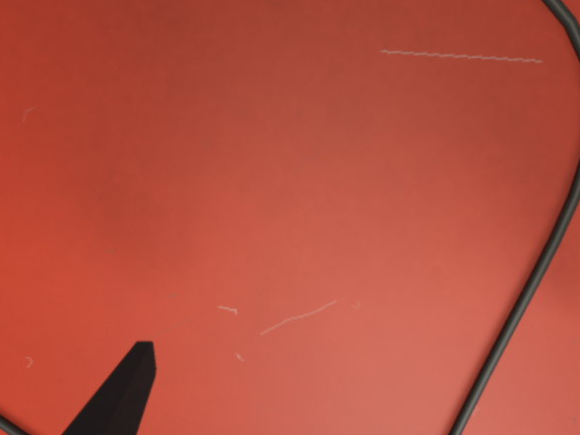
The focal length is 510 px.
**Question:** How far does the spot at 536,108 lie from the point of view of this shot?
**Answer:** About 0.12 meters from the camera.

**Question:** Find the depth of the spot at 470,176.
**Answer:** Depth: 0.13 meters.

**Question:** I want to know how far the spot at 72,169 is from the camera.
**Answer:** I'd say 0.14 meters.

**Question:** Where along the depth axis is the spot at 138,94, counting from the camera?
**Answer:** That's 0.13 meters.

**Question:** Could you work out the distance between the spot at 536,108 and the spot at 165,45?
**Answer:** About 0.09 meters apart.

